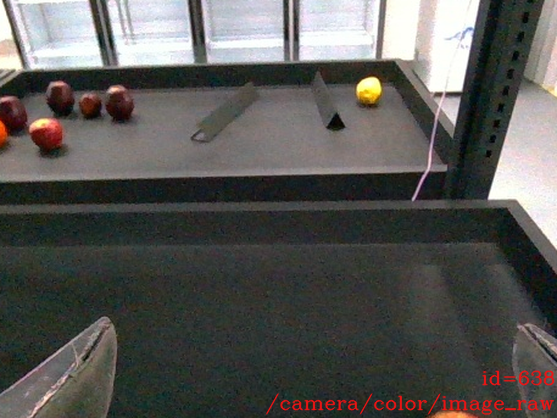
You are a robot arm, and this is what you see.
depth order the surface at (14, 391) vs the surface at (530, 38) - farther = The surface at (530, 38)
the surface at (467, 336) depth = 62.2 centimeters
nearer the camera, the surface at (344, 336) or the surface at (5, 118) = The surface at (344, 336)
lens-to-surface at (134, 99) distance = 142.3 centimeters
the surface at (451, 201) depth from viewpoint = 78.2 centimeters
